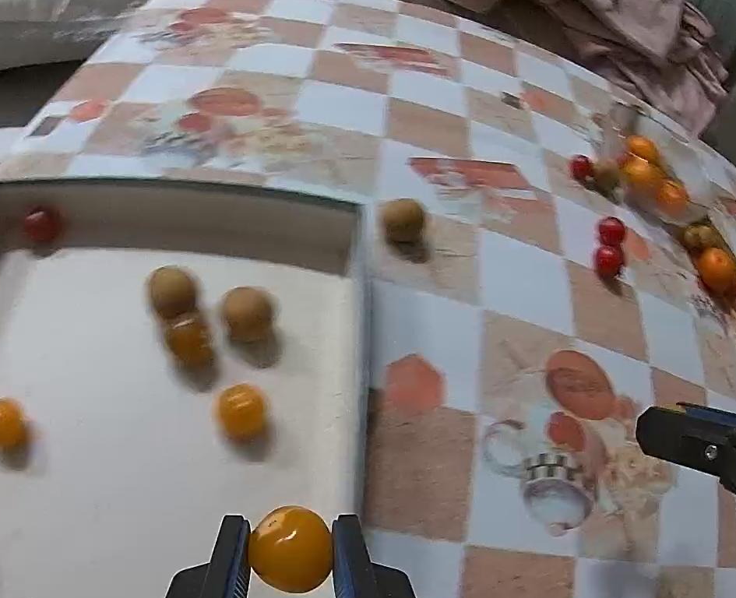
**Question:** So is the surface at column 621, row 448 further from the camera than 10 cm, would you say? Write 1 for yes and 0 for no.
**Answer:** 1

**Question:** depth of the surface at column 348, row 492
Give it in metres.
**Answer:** 0.164 m

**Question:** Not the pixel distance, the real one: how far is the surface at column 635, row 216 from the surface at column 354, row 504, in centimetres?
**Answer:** 35.7 cm

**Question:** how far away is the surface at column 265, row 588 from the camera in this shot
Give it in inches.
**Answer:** 6.3 in

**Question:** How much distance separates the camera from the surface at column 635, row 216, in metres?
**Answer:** 0.374 m

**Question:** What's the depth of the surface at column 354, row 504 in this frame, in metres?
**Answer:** 0.158 m

